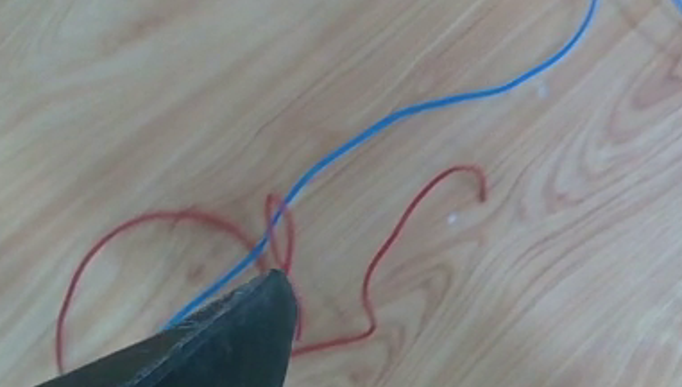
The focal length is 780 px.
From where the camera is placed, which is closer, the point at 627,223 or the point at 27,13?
the point at 627,223

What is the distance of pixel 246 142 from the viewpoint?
319 mm

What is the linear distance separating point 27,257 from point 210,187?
0.072m

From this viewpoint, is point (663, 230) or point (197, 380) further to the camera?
point (663, 230)

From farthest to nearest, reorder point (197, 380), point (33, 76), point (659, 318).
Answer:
1. point (33, 76)
2. point (659, 318)
3. point (197, 380)

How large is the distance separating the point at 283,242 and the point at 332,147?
42mm

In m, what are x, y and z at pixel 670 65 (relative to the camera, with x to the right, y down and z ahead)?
(0.138, -0.054, 0.307)

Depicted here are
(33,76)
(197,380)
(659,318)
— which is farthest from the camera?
(33,76)

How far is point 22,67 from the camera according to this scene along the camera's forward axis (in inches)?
12.83

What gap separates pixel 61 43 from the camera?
32.5cm

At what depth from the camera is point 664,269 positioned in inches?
11.97

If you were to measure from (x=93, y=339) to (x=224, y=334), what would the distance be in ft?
0.717

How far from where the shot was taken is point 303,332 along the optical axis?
0.315 m

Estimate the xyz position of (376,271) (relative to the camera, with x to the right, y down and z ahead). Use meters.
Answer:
(0.015, 0.031, 0.313)

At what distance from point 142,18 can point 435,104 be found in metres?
0.118

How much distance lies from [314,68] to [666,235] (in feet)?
0.524

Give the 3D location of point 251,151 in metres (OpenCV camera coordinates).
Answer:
(-0.033, -0.016, 0.318)

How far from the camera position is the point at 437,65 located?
31.4cm

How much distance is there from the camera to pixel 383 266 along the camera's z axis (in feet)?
1.028

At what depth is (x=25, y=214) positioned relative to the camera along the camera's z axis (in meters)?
0.324

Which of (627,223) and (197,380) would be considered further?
(627,223)

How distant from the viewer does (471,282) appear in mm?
310

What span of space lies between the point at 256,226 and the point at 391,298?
0.196 ft
